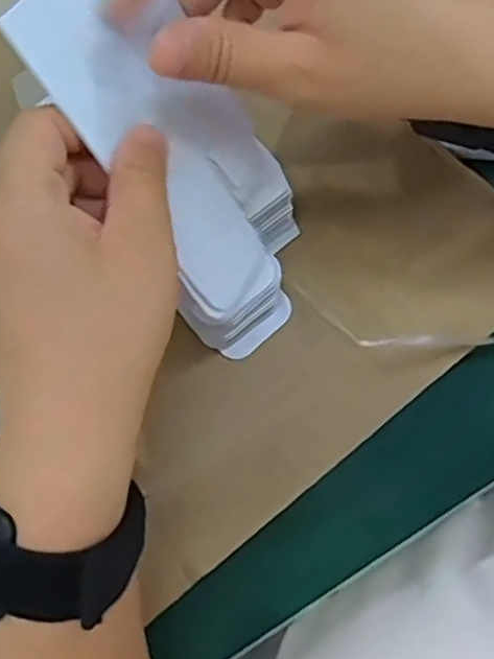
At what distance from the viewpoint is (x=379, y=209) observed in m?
0.33

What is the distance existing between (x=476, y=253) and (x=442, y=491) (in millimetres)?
113

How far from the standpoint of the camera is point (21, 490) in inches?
7.82

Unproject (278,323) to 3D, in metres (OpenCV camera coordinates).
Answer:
(0.014, -0.004, 0.316)

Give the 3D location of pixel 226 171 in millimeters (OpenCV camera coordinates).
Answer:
(-9, -63, 261)

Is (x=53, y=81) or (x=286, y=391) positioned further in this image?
(x=286, y=391)

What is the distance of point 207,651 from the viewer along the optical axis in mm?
289

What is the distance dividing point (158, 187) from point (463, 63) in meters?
0.10

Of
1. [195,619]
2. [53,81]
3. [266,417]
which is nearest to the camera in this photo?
[53,81]

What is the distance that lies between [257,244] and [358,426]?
10.1 cm

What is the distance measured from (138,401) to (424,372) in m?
0.16

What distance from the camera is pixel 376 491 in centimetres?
33.2

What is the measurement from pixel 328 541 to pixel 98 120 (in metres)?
0.22

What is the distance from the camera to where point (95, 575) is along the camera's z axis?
0.20m

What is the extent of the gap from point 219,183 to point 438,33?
3.84 inches

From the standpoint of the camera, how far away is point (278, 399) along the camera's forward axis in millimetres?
320

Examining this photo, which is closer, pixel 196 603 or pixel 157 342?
pixel 157 342

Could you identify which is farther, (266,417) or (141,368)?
(266,417)

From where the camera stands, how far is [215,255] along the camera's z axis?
25.9 centimetres

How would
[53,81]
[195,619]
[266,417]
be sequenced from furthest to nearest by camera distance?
1. [266,417]
2. [195,619]
3. [53,81]

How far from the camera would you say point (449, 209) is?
328mm

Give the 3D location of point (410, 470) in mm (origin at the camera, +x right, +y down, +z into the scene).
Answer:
(75, 64, 334)

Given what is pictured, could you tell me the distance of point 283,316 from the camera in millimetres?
316
